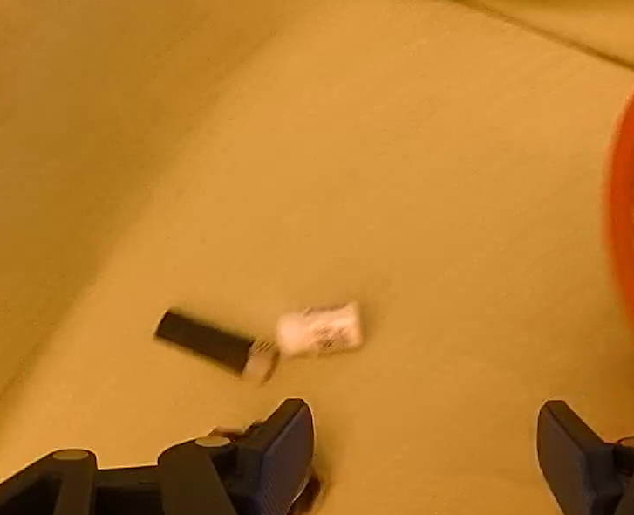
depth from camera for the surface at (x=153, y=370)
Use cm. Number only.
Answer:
37.7
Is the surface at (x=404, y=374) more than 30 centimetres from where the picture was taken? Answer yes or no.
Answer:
Yes.
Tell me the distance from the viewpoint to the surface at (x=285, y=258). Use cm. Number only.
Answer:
40.4
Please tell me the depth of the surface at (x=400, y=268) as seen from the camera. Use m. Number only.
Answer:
0.392
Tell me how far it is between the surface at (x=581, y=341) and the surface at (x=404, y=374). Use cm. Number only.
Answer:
10.3
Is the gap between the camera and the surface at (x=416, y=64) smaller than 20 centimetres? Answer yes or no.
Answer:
No.
